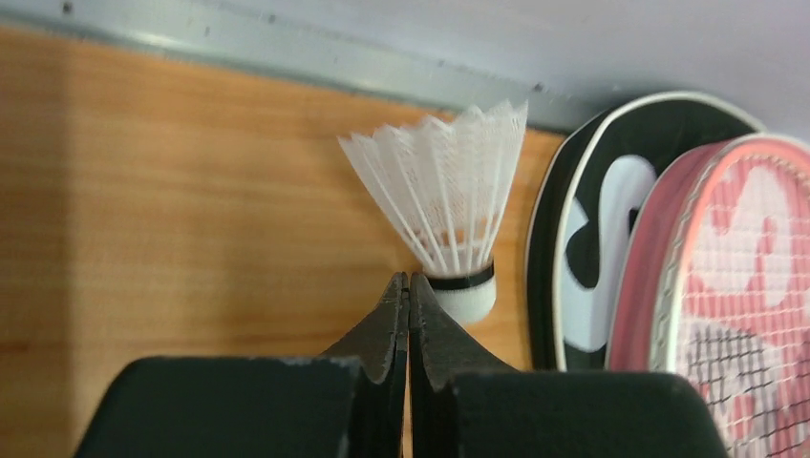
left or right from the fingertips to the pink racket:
right
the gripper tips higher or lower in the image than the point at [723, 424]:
higher
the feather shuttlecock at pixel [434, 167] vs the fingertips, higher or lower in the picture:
higher
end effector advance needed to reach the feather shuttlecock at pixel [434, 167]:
3.1 centimetres
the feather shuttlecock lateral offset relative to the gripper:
0.9 centimetres to the right
